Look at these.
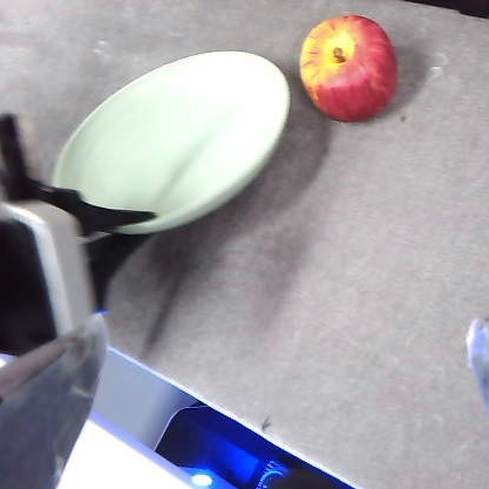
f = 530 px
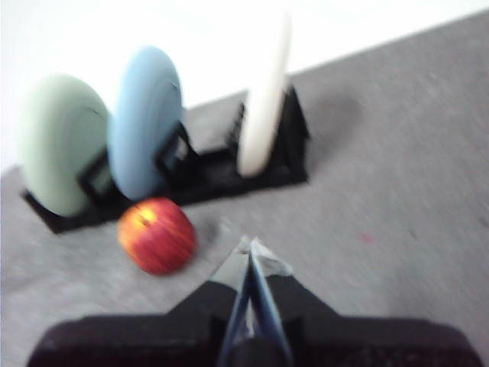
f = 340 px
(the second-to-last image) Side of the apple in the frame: right.
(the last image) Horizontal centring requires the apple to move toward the right.
